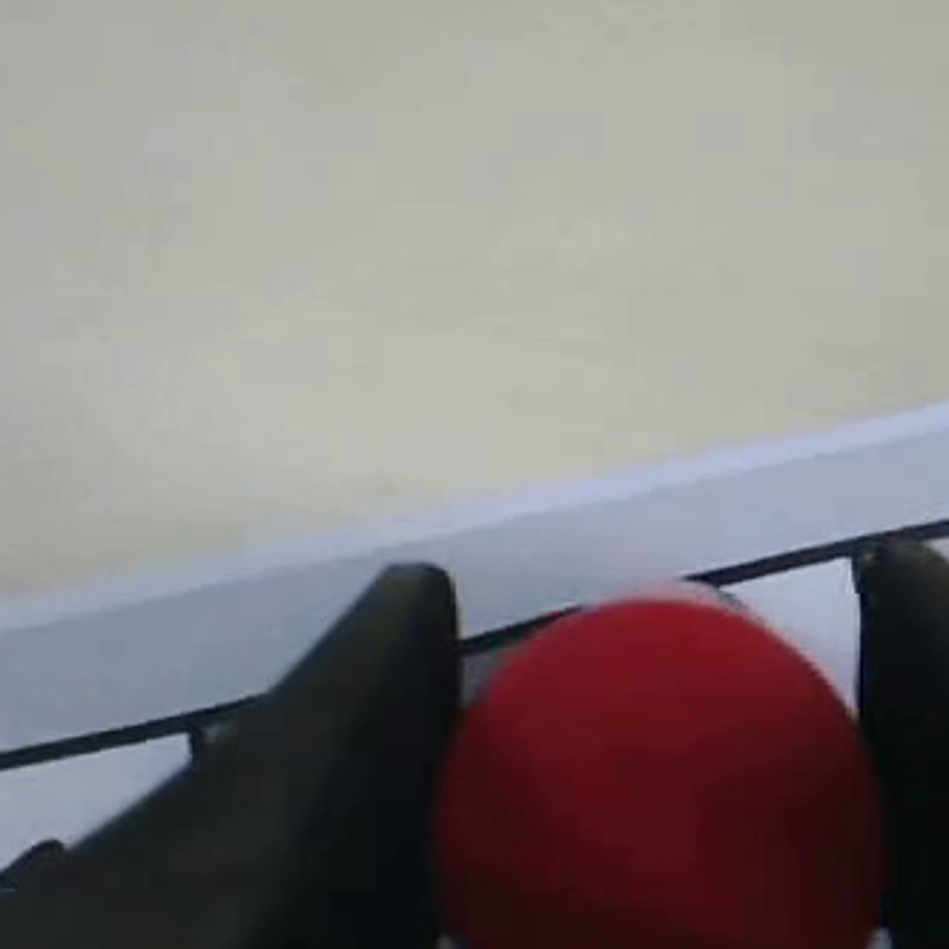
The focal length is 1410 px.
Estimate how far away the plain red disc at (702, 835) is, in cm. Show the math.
Actual size ≈ 3.2 cm
Opposite edges: (437, 835), (881, 835)
Size in the image = 881 - 437 = 444 px
Depth = focal length × actual size / size in the image = 1410 × 3.2 / 444 = 10.2 cm
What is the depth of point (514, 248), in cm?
20.5
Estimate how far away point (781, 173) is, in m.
0.205
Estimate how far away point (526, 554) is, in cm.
19.4
